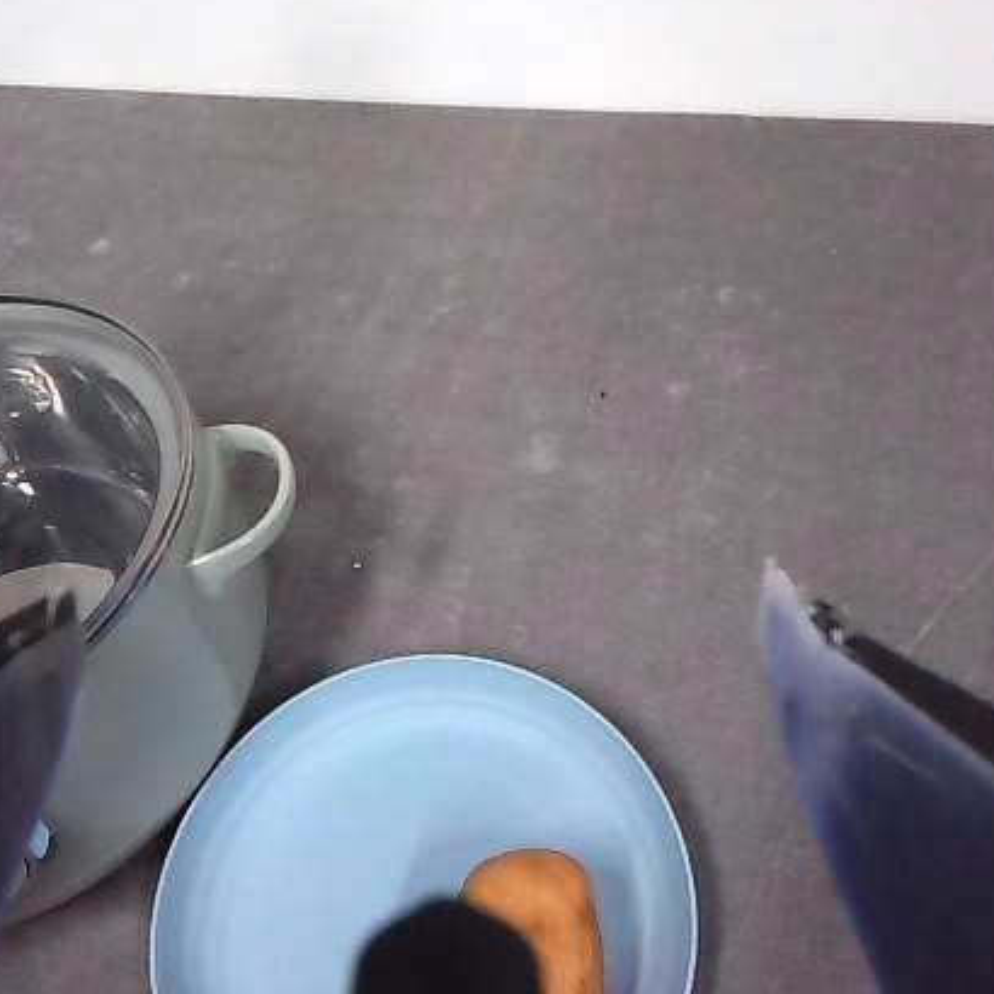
(1) Sideways distance, fingertips to the plate at pixel [362, 798]? Measure in metres. Use a full sentence.
Solution: For the fingers to line up with the plate at pixel [362, 798], the hand should shift 0.027 meters to the left.
(2) Lateral offset direction of the lidded steamer at pixel [180, 682] relative to the TCP: left or right? Use a full sentence.
Solution: The side of the gripper that the lidded steamer at pixel [180, 682] is on is the left.
(3) Next target the potato at pixel [537, 915]: what gripper-frame move gets the fingertips there? Measure in metres. Use a full sentence.
Solution: Relative to the gripper's fingertips, the potato at pixel [537, 915] is positioned 0.036 meters to the right, 0.215 meters down and 0.162 meters forward.
